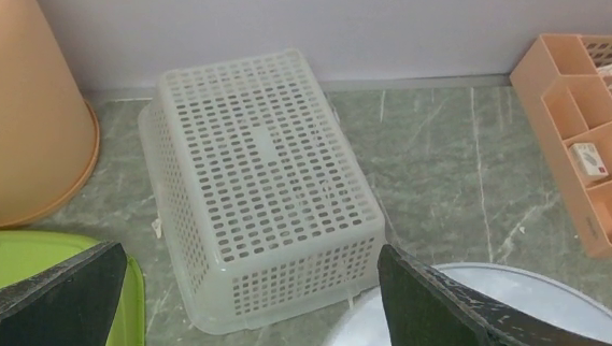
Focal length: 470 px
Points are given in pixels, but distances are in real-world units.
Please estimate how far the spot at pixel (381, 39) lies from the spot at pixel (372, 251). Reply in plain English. That's roughly 12.9 in.
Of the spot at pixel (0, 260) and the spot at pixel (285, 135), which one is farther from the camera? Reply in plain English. Probably the spot at pixel (285, 135).
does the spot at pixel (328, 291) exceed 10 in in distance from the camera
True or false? True
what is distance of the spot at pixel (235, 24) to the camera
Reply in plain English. The spot at pixel (235, 24) sits about 24.5 in away.
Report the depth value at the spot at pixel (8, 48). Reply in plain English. 16.2 in or so.
